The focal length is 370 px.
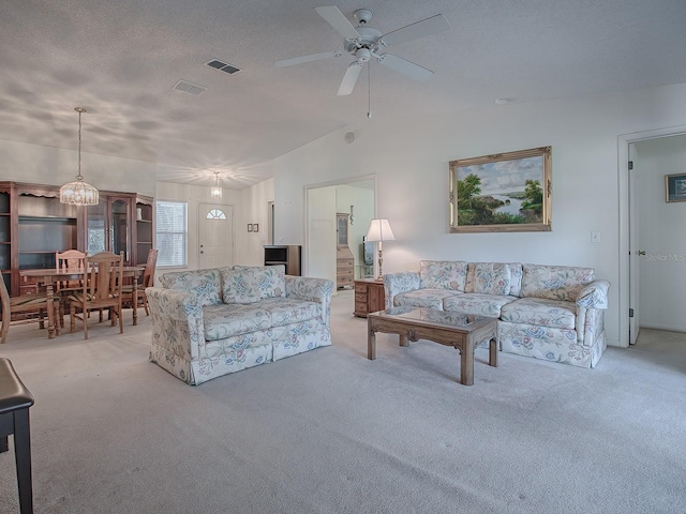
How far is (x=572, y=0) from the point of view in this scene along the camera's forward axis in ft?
7.70

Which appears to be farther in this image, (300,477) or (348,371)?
(348,371)

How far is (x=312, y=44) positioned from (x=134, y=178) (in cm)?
490

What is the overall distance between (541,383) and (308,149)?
203 inches

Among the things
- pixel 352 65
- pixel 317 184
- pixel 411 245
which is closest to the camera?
pixel 352 65

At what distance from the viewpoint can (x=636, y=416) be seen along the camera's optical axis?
2305 millimetres

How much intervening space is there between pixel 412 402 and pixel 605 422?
1.13 m

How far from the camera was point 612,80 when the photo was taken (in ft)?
11.3

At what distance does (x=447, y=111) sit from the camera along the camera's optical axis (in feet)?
15.7

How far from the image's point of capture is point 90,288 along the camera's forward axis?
4371 mm

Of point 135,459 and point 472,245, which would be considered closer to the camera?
point 135,459

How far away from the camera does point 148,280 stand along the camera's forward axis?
5.53 m

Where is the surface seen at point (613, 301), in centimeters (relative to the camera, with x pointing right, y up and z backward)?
(276, -45, -380)

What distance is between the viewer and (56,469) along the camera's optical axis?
179 centimetres

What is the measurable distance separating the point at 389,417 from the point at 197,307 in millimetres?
1606

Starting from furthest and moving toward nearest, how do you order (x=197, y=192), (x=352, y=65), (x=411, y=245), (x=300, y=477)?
(x=197, y=192), (x=411, y=245), (x=352, y=65), (x=300, y=477)

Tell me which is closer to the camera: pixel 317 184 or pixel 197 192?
pixel 317 184

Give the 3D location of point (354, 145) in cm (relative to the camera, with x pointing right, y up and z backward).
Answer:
(18, 177, -588)

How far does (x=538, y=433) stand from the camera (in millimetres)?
2102

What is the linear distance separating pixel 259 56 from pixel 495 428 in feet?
11.1

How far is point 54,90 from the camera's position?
12.4 ft

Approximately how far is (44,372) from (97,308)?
57.2 inches

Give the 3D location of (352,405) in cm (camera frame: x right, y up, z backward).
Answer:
(6, -98, -247)
